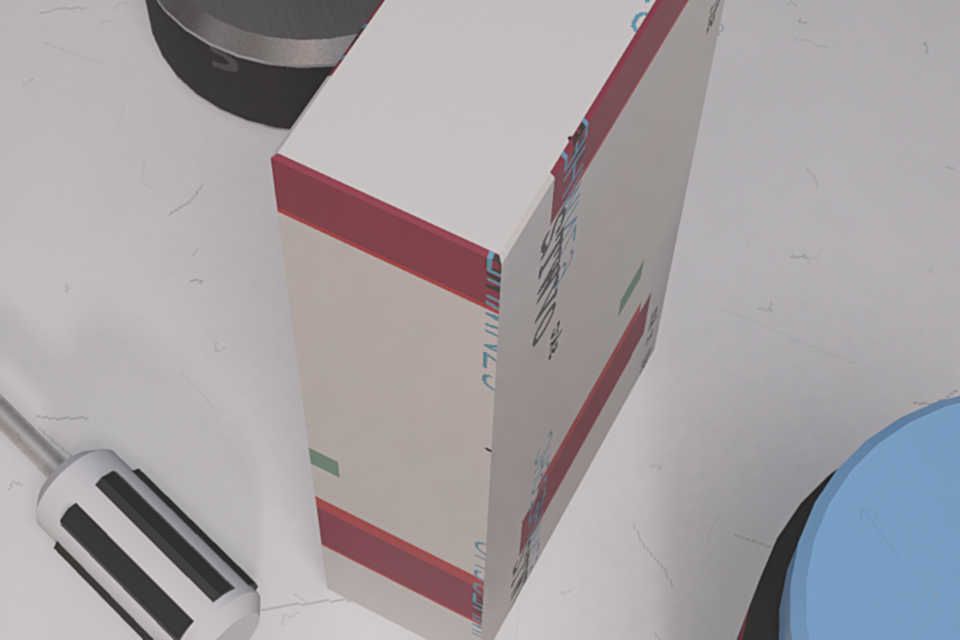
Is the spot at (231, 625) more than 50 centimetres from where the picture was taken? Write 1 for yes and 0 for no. 0
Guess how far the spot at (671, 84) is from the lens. 32.4 centimetres
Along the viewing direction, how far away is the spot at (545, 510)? 39.8 centimetres
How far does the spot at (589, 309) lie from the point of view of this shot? 34.4 centimetres
